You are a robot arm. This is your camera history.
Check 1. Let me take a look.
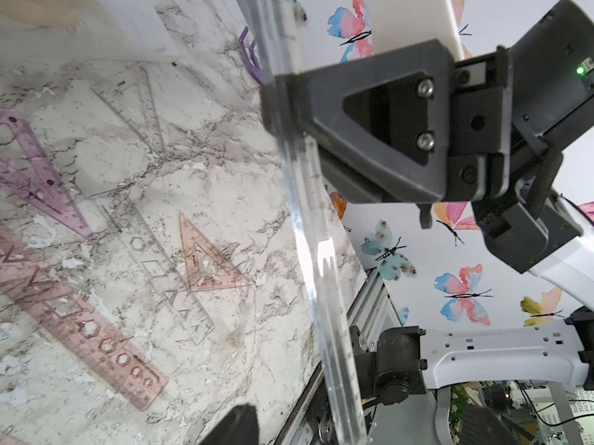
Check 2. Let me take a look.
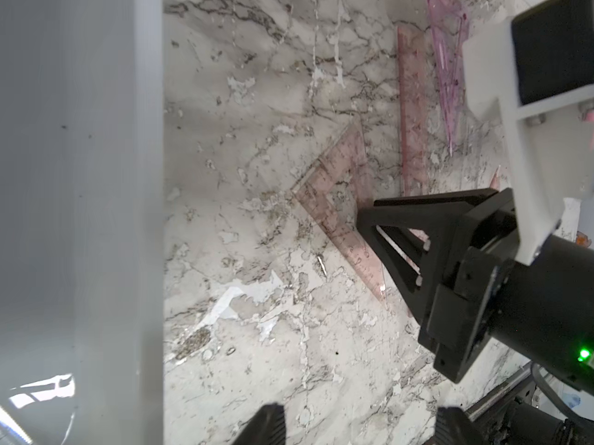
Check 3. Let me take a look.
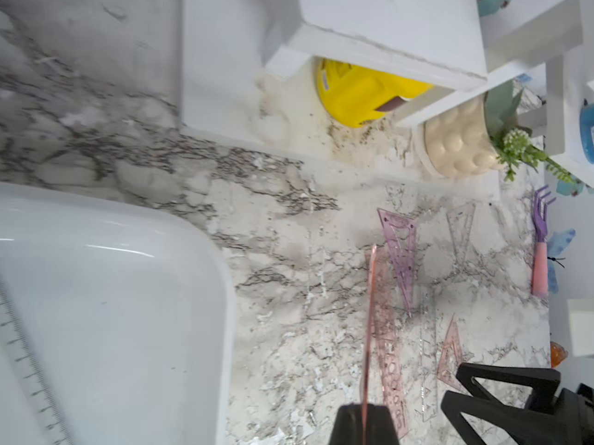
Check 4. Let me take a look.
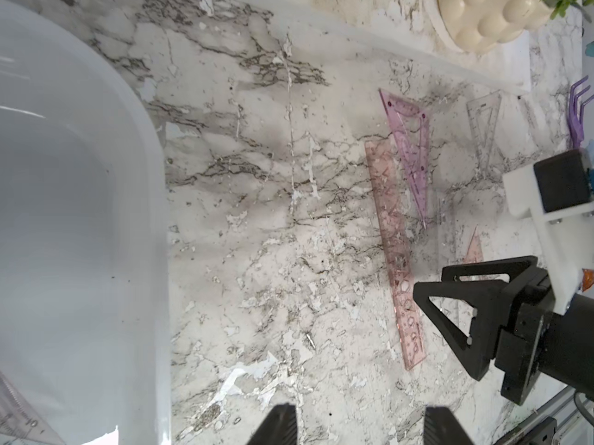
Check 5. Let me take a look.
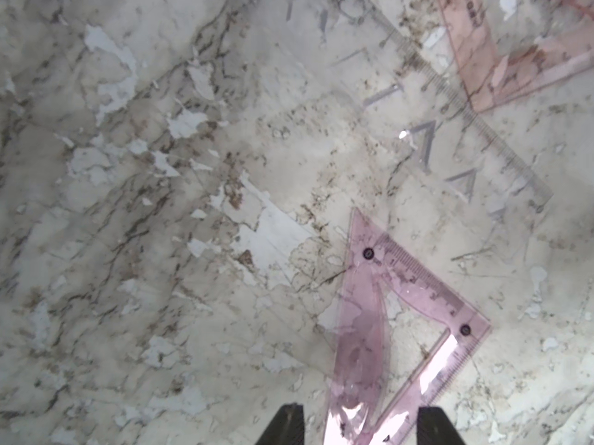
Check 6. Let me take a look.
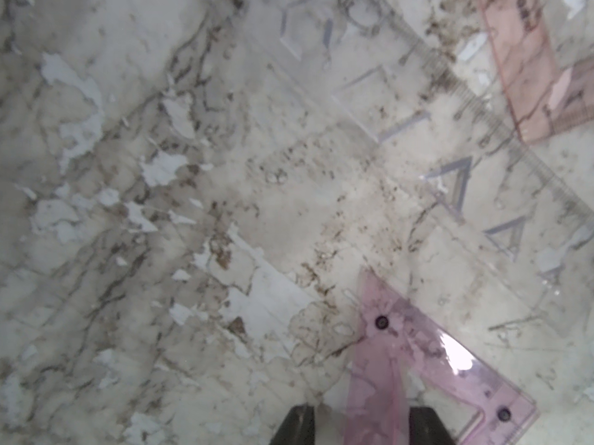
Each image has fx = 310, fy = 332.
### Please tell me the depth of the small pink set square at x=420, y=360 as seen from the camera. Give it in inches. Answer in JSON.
{"estimate_in": 3.5}

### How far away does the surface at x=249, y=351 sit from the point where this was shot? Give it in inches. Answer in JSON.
{"estimate_in": 3.9}

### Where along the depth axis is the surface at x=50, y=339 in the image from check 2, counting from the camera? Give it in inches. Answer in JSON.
{"estimate_in": 5.5}

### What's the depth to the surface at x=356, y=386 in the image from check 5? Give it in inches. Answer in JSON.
{"estimate_in": 4.5}

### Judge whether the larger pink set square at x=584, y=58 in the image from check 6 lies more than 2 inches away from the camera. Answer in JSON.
{"estimate": true}

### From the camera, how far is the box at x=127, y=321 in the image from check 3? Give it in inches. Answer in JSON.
{"estimate_in": 9.1}

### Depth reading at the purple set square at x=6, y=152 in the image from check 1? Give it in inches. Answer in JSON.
{"estimate_in": 11.4}

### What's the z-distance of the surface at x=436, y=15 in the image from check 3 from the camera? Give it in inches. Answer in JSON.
{"estimate_in": 6.8}

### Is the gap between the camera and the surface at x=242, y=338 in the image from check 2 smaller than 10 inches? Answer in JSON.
{"estimate": true}

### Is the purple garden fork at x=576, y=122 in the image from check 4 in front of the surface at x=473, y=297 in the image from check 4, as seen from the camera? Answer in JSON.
{"estimate": false}

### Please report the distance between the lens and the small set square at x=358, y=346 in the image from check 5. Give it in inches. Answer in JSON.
{"estimate_in": 4.5}

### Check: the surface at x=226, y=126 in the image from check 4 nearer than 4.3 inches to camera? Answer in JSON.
{"estimate": false}

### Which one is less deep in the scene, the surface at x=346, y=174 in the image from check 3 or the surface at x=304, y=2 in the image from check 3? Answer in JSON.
{"estimate": "surface at x=304, y=2 in the image from check 3"}

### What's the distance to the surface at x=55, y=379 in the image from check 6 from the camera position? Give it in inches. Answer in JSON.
{"estimate_in": 4.4}

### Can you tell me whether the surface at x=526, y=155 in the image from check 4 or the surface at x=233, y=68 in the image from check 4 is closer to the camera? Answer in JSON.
{"estimate": "surface at x=233, y=68 in the image from check 4"}

